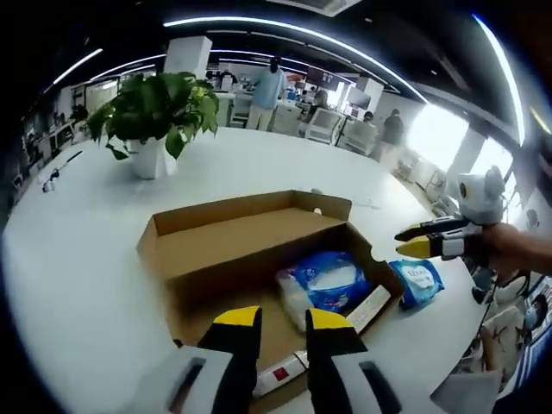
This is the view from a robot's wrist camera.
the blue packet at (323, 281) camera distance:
237 mm
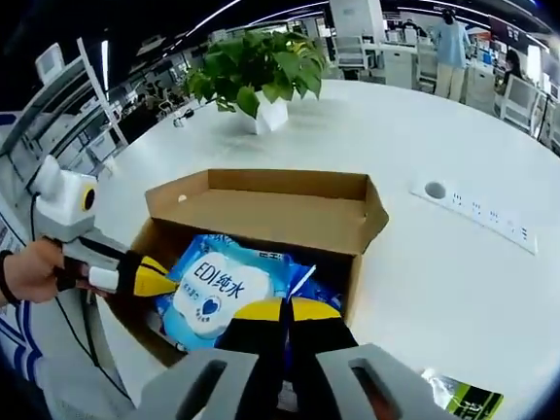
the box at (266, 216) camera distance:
250 mm
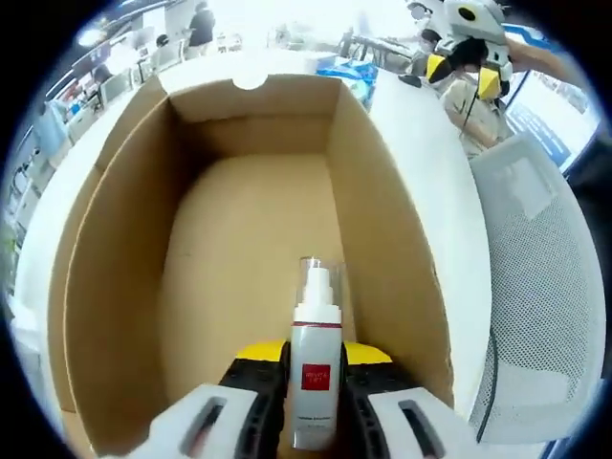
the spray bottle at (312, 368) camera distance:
88 mm
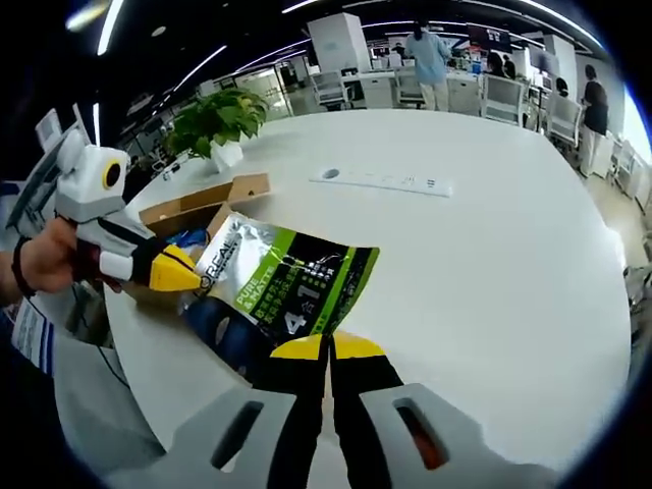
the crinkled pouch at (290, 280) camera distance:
151 mm
